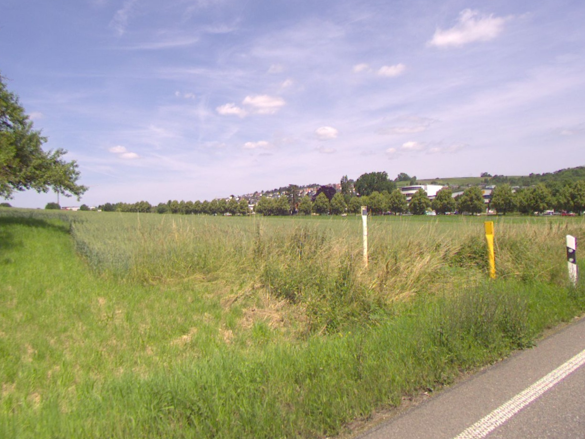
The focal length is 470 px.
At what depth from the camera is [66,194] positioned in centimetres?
2216

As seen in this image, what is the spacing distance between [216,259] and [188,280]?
0.70m

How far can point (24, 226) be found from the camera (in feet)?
66.1

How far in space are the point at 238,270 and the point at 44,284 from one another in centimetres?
374

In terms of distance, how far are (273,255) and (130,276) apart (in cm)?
293

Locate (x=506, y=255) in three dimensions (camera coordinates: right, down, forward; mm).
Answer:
(4025, 649, 9544)

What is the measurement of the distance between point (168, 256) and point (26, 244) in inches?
305

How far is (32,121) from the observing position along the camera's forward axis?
22.8m

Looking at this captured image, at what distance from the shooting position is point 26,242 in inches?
597

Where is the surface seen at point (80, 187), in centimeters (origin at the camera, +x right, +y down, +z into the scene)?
(-1012, -148, 2147)

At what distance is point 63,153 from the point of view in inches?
878

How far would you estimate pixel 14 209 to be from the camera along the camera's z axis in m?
25.8

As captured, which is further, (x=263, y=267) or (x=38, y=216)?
(x=38, y=216)

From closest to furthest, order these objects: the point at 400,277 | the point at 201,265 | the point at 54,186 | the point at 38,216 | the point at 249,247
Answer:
1. the point at 400,277
2. the point at 201,265
3. the point at 249,247
4. the point at 54,186
5. the point at 38,216

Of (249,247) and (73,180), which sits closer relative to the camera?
(249,247)

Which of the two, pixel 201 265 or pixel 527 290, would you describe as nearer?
pixel 527 290

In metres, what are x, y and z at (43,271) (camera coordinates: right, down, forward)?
(-5.39, 1.10, 9.69)

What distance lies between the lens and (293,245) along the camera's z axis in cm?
995

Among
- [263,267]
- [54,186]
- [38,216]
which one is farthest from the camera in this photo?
[38,216]

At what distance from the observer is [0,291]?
25.7 ft

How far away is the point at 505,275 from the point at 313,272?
12.2 feet

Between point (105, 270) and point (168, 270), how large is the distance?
1633 mm

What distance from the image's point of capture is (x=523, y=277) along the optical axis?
30.2ft
